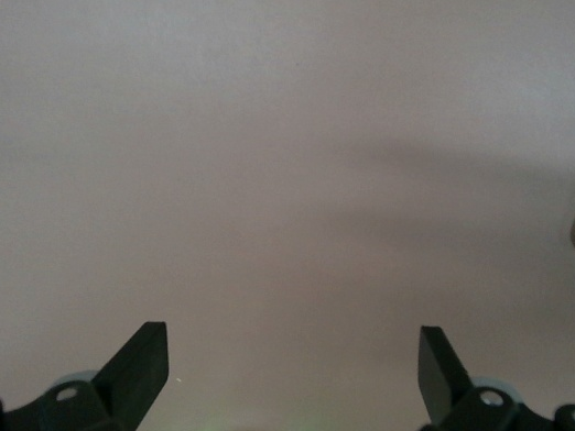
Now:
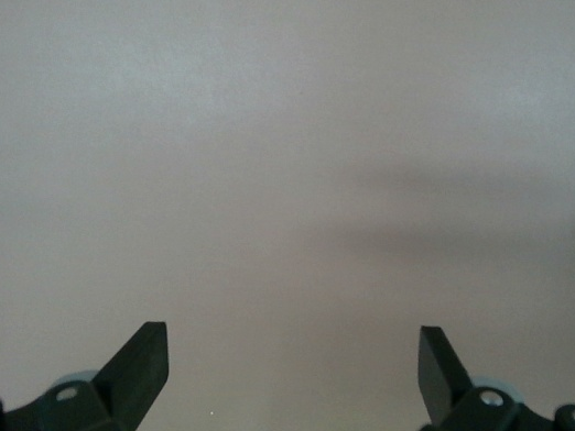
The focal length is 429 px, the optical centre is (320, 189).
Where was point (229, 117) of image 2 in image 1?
[219, 82]
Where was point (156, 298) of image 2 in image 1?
[129, 263]
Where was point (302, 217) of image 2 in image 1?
[286, 193]
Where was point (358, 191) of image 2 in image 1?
[347, 173]
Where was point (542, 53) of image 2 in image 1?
[554, 47]
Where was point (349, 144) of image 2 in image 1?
[342, 123]
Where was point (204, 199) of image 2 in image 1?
[186, 166]
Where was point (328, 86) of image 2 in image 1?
[326, 59]
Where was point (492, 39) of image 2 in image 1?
[504, 26]
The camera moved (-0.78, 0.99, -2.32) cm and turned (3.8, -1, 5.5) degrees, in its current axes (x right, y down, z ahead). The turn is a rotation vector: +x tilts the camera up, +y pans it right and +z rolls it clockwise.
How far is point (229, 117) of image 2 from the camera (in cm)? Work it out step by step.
Match in image 1: (219, 82)
Lens distortion: small
Corrected for the turn = (219, 82) rotated by (-3.8, 1, -5.5) degrees = (220, 122)
Parallax in x = 220 - 229 = -9 px, too small to triangulate
Depth ≈ 59.6 cm
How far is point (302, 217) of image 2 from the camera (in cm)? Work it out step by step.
Match in image 1: (286, 193)
Lens distortion: small
Corrected for the turn = (286, 193) rotated by (-3.8, 1, -5.5) degrees = (295, 224)
Parallax in x = 295 - 302 = -7 px, too small to triangulate
Depth ≈ 62.0 cm
